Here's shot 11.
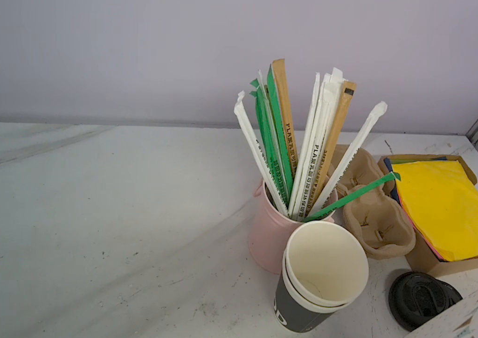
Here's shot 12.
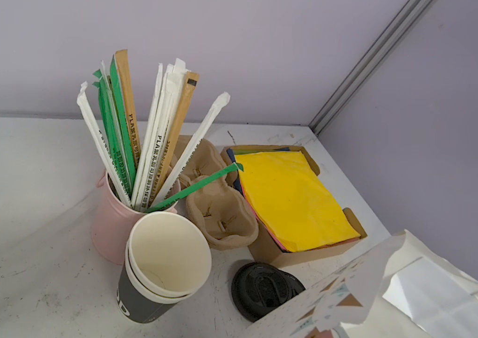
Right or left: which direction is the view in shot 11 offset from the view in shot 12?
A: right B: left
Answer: B
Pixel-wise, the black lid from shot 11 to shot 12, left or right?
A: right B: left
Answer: B
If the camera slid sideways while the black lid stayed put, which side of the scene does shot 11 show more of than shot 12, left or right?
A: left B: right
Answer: A
